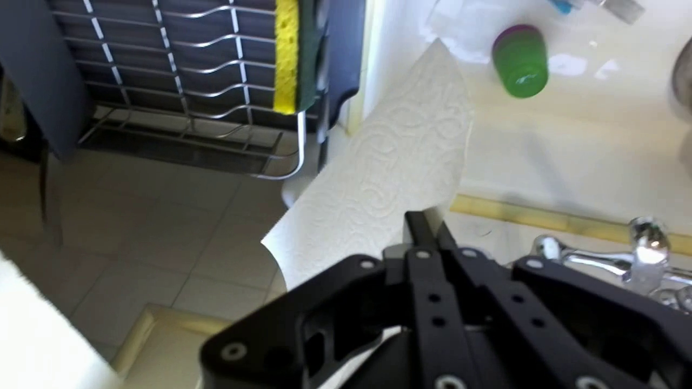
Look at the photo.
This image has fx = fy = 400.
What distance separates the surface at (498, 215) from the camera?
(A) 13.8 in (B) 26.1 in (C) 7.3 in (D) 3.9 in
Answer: B
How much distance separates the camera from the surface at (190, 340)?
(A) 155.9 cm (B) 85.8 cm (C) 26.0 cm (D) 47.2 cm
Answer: D
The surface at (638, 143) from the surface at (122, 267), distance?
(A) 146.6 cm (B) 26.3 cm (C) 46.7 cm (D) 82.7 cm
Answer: D
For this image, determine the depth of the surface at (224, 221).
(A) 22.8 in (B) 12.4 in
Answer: A
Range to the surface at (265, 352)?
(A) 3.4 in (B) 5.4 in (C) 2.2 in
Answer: A
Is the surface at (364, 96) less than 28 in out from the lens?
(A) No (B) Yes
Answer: B
